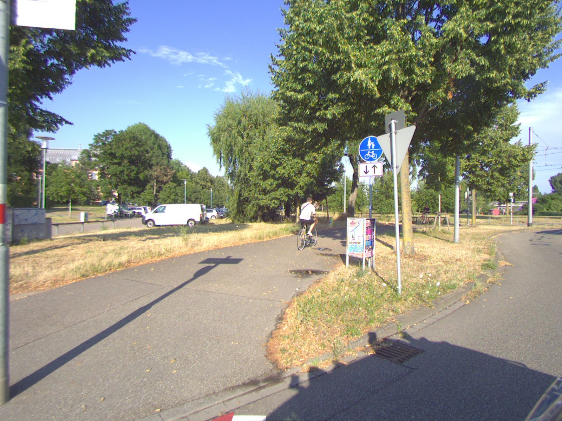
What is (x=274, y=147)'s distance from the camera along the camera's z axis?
2192 cm

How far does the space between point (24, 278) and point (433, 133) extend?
12.6m

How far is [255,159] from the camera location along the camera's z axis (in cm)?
2610

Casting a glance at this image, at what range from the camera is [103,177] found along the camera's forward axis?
68.7m

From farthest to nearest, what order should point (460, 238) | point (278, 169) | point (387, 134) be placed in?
point (278, 169) → point (460, 238) → point (387, 134)

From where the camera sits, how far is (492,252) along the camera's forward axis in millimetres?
10960

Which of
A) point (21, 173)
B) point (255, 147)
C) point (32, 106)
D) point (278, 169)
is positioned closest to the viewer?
point (32, 106)

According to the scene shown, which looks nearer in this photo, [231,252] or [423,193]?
[231,252]

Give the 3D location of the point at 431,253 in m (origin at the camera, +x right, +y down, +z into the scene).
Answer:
(4.58, 1.27, 10.52)

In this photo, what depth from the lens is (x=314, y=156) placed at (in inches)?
1027

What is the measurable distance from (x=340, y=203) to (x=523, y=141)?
47856 millimetres

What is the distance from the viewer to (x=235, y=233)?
16.7 meters

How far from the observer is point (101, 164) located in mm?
66829

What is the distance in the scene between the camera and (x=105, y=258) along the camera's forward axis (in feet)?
27.9

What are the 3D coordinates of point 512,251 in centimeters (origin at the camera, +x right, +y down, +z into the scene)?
(827, 141, 1231)

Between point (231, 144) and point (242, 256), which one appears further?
point (231, 144)

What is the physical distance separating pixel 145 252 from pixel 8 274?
3277 mm

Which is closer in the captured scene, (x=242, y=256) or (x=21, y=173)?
(x=242, y=256)

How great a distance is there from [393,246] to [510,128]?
19.1m

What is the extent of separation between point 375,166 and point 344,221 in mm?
22207

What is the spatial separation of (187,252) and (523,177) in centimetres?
4786

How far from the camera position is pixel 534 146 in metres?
24.9

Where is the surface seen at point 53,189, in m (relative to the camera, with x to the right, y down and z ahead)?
(-22.45, -1.96, 34.88)
